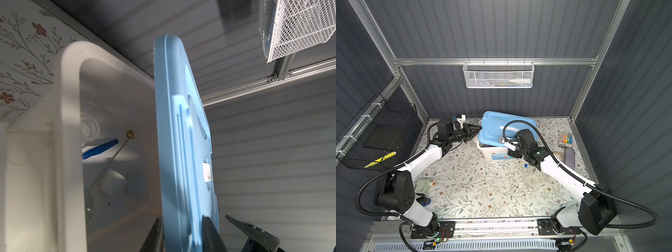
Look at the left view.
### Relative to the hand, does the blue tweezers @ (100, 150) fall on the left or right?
left

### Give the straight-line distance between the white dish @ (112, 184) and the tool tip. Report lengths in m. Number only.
0.248

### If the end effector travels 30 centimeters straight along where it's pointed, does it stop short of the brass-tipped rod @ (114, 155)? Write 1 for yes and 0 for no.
0

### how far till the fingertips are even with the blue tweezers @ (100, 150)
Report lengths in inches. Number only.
8.1

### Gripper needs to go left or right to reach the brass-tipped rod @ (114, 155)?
left

